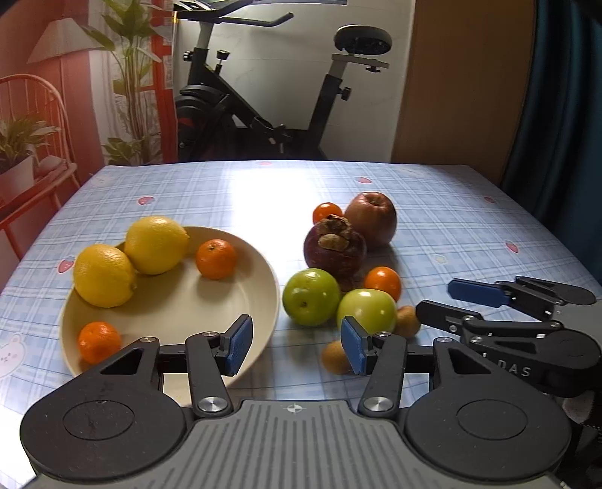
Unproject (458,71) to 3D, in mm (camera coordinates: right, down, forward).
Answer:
(386, -434, 477)

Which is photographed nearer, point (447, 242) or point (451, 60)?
point (447, 242)

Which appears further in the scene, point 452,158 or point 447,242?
point 452,158

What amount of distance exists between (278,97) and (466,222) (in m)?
1.15

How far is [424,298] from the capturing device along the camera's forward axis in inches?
10.19

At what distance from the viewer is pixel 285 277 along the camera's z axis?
0.27 m

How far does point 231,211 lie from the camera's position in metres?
0.36

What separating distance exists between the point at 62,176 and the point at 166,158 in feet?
1.65

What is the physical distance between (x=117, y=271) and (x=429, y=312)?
0.25m

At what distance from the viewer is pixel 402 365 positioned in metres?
0.08

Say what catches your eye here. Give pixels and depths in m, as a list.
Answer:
- mangosteen (335,250): 0.237 m
- cream plate (260,297): 0.231 m
- red apple (371,218): 0.278 m

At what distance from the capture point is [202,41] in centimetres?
85.9

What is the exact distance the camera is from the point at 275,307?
207 millimetres

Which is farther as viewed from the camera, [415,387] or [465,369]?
[415,387]

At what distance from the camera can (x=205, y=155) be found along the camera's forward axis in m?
1.18

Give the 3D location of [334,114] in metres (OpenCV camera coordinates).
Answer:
(0.178, -0.650, 1.185)

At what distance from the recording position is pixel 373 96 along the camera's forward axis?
1.08 metres

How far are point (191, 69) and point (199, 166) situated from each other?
822 millimetres
